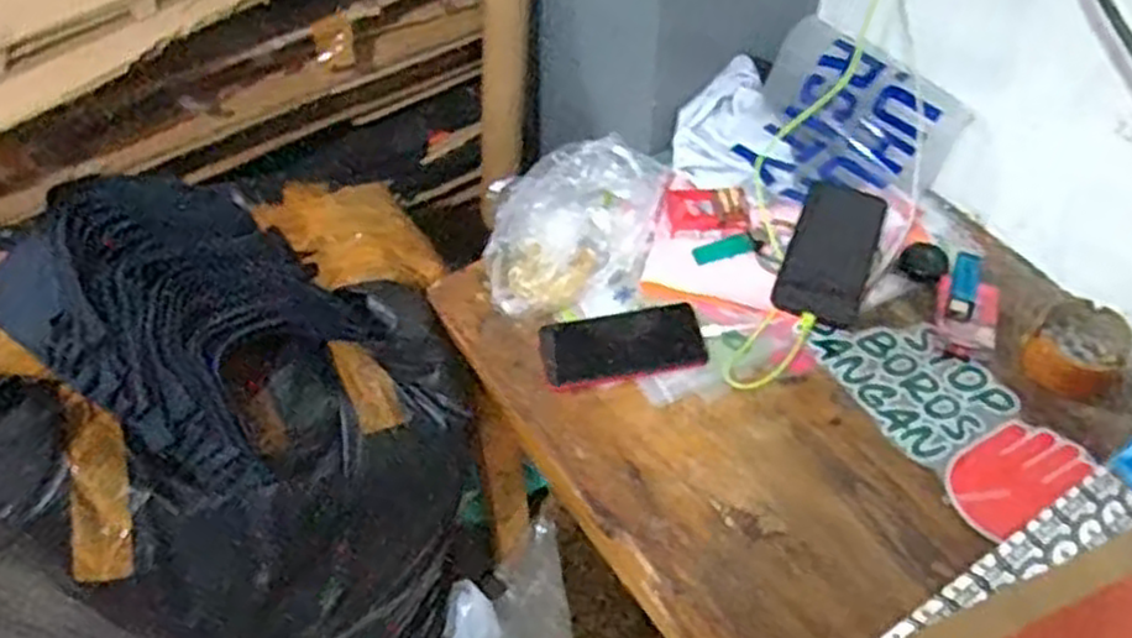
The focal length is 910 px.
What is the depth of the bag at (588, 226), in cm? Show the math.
Edges: (492, 223), (656, 223)
True size ≈ 15.5 cm
Size in the image = 656 − 492 = 164 px
Depth = focal length × true size ÷ size in the image = 910 × 15.5 ÷ 164 = 86.0 cm
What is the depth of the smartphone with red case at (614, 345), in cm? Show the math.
Edges: (542, 358), (701, 332)
True size ≈ 15.4 cm
Size in the image = √((701 − 542)² + (358 − 332)²) = 161 px
Depth = focal length × true size ÷ size in the image = 910 × 15.4 ÷ 161 = 87.0 cm
